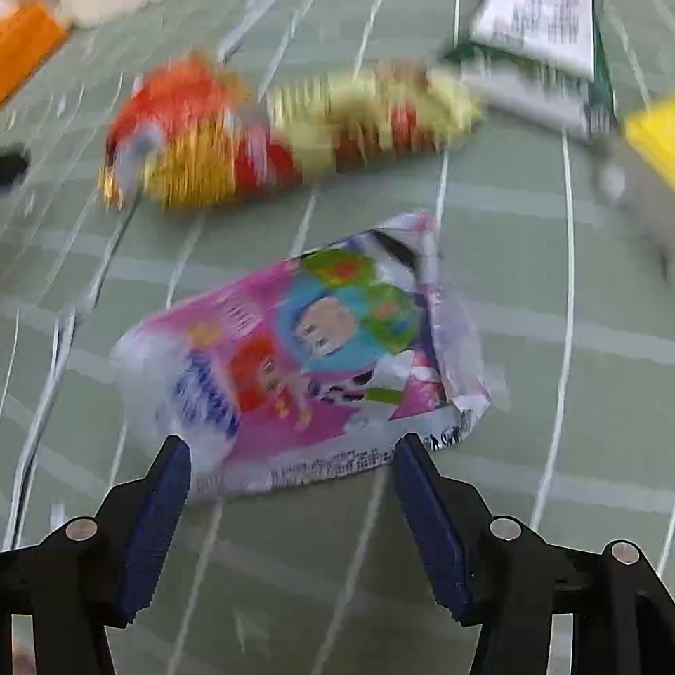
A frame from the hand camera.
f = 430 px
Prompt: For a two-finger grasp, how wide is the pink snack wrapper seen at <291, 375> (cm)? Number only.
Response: 6.8

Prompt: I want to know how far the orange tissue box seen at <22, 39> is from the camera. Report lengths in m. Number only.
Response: 0.337

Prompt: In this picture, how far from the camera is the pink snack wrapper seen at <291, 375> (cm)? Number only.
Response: 12.7

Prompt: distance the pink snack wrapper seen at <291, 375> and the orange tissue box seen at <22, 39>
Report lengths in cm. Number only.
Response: 50.9

